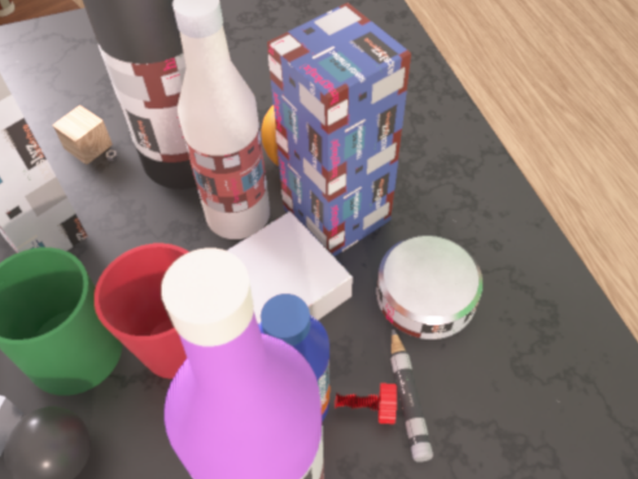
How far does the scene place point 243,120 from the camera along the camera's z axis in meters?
0.491

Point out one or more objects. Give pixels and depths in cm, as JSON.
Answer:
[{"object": "marker", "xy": [410, 401], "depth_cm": 49.8}, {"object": "cup", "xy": [141, 307], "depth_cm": 52.3}, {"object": "mug", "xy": [39, 308], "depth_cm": 53.6}, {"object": "block", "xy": [83, 134], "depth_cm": 63.2}]

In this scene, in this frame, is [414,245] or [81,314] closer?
[81,314]

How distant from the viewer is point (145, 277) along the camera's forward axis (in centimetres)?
50.6

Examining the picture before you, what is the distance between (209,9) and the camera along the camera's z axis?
0.423 meters

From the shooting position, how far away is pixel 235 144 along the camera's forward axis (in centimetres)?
50.2

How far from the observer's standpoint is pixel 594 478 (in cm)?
47.8

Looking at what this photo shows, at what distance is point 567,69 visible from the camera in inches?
71.21

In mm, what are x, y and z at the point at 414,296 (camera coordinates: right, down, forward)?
(76, 46, 525)

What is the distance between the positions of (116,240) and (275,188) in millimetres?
156

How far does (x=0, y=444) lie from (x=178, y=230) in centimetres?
22.6

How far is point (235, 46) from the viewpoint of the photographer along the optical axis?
0.753m

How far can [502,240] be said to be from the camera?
596mm

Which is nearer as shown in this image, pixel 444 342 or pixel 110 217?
pixel 444 342

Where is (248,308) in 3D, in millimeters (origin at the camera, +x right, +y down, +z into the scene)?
(-25, 24, 230)

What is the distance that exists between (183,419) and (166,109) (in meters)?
0.324

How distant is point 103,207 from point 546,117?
54.16 inches
